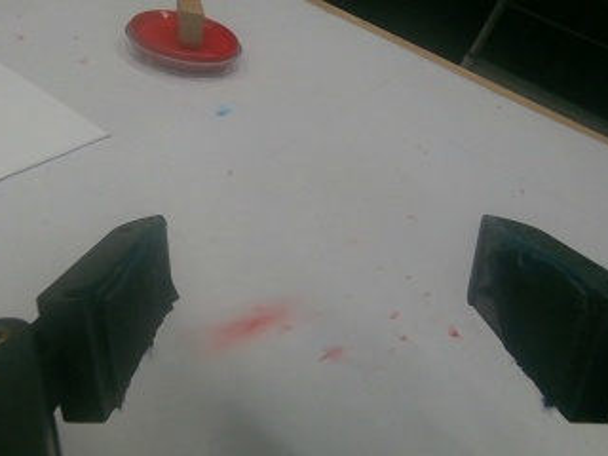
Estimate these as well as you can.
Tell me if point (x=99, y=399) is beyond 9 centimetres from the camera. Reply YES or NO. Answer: NO.
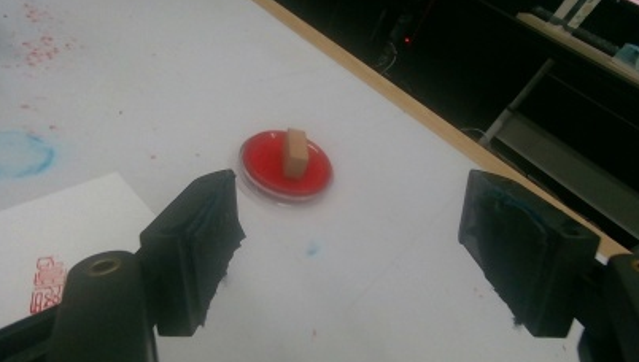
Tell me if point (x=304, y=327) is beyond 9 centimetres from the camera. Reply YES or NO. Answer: YES.
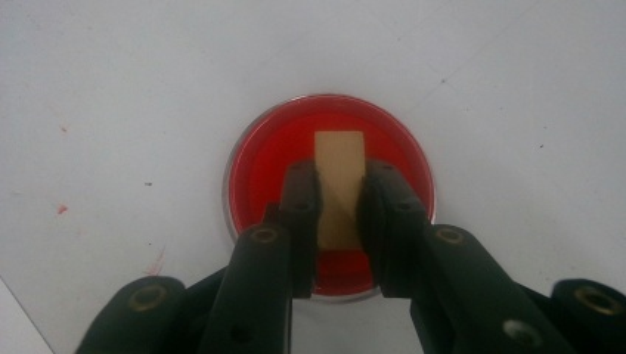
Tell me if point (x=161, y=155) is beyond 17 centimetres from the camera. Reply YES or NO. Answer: NO.
